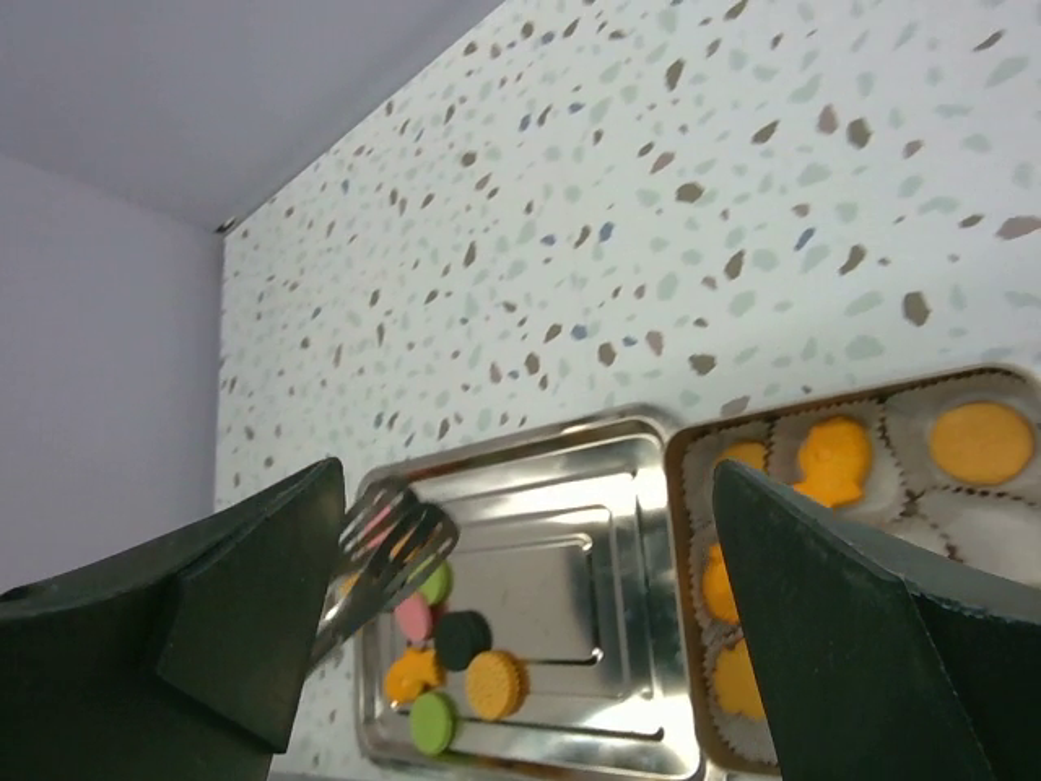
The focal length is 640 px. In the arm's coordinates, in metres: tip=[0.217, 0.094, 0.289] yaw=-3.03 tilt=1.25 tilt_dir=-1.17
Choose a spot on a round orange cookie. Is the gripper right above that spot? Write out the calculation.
Round orange cookie: at (981, 440)
Where the gripper would land: (849, 533)
Error right in the picture ≈ 0.070 m
Error up in the picture ≈ 0.040 m
Picture right, in the arm's axes = (cos(yaw), sin(yaw)) = (cos(-3.03), sin(-3.03)) = (-0.994, -0.111)
Picture up, in the arm's axes = (-sin(yaw), cos(yaw)) = (0.111, -0.994)
Move = error right × picture right + error up × picture up = 0.070 × (-0.994, -0.111) + 0.040 × (0.111, -0.994) = (-0.065, -0.048) m
Goal = tip + move = (0.217, 0.094) + (-0.065, -0.048) = (0.152, 0.046) m
Length of the move = √((-0.065)² + (-0.048)²) = 0.081 m
Lined up (within 0.02 m)? 0.081 ≥ 0.02, so no
